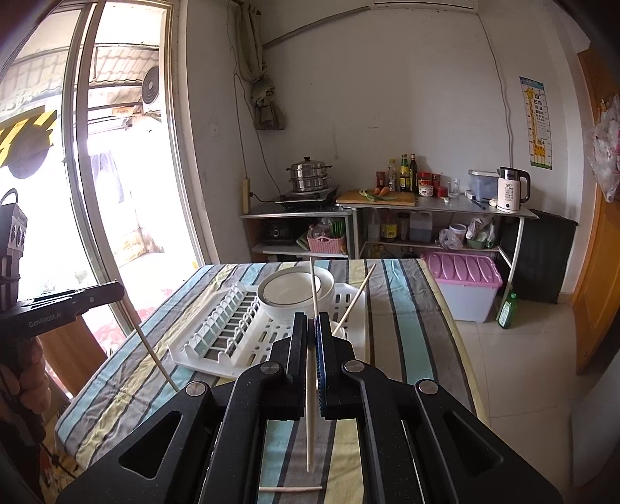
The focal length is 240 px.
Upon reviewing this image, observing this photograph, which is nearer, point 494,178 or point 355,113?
point 494,178

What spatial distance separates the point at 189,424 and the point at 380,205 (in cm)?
126.1

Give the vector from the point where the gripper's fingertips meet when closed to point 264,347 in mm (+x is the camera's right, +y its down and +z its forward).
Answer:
(-83, 125, 288)

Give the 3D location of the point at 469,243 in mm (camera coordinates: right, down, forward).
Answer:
(1072, -110, 1320)

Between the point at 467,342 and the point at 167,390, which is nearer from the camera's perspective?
the point at 167,390

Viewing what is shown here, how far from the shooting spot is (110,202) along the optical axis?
1897 mm

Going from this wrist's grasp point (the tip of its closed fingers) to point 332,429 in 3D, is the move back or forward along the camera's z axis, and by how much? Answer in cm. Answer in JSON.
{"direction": "forward", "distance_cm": 13.1}

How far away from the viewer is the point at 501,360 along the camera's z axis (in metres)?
0.912

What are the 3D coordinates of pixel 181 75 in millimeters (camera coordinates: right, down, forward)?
(-729, -1060, 913)

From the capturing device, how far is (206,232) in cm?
133.6

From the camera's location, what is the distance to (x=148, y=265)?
110.15 inches

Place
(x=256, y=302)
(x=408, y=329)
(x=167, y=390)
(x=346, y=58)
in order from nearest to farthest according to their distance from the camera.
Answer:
(x=167, y=390) → (x=408, y=329) → (x=256, y=302) → (x=346, y=58)

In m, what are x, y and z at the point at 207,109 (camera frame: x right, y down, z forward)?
(-0.599, -0.897, 1.117)

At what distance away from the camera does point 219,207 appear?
1347mm

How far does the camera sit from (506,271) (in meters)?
1.124

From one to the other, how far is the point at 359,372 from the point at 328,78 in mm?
1868

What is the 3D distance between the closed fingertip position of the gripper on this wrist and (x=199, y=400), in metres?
0.079

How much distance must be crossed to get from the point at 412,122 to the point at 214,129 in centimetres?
127.6

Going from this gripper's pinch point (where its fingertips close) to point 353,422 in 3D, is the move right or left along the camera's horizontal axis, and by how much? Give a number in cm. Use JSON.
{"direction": "right", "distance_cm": 6.1}

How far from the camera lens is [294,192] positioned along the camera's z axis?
1.478 m

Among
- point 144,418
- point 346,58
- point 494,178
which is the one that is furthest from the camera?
point 346,58

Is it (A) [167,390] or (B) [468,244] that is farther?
(B) [468,244]

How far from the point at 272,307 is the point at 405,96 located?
161.4cm

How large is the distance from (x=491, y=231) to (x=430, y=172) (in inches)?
22.60

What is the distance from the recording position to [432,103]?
1.178 meters

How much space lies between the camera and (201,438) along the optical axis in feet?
0.161

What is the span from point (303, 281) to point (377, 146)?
1.359 metres
